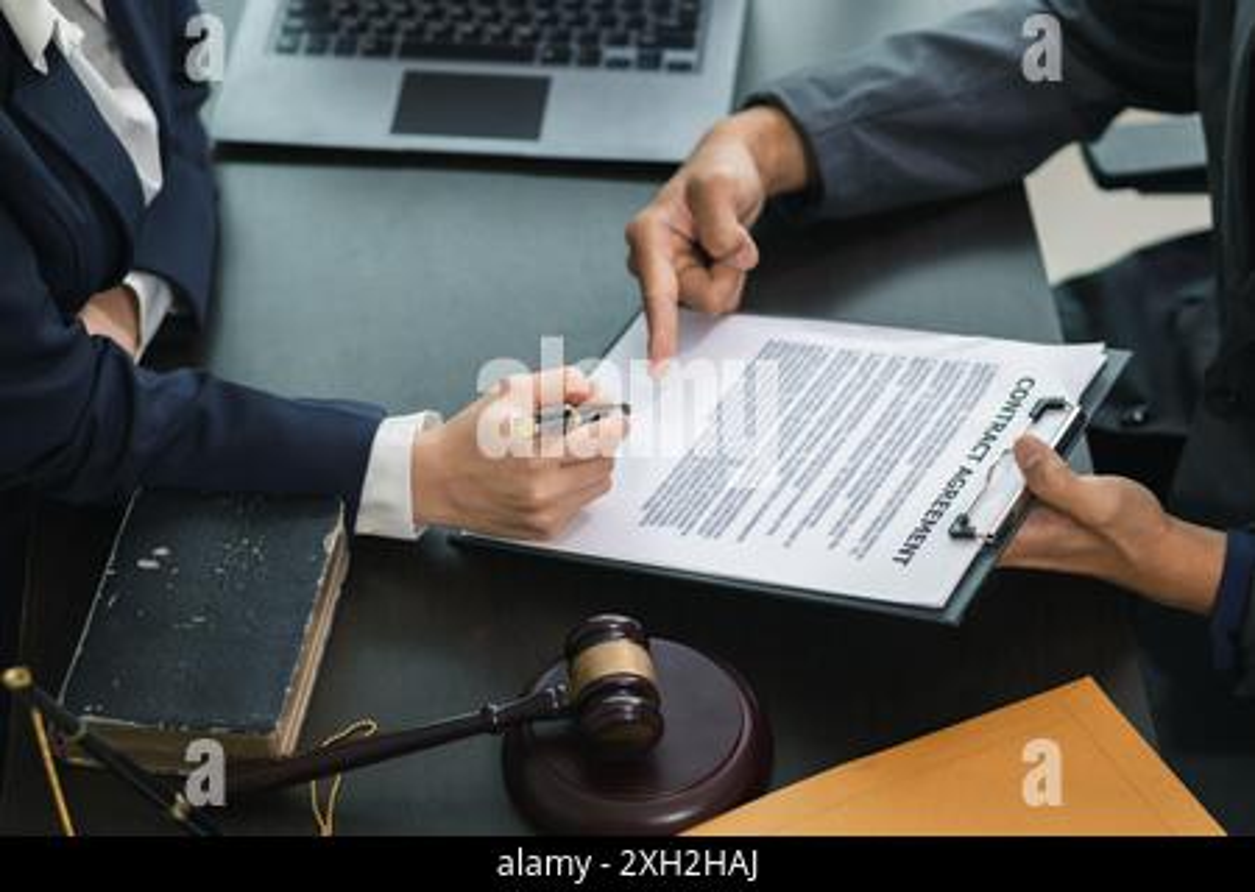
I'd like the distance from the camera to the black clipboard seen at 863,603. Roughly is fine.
Roughly 50 in
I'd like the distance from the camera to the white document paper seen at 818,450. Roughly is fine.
Roughly 54 in
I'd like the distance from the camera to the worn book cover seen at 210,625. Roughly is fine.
Roughly 50 in
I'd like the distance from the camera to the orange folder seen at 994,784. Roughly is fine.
Roughly 48 in
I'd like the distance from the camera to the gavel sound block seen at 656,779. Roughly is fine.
Roughly 48 in
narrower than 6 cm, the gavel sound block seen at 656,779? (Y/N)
N
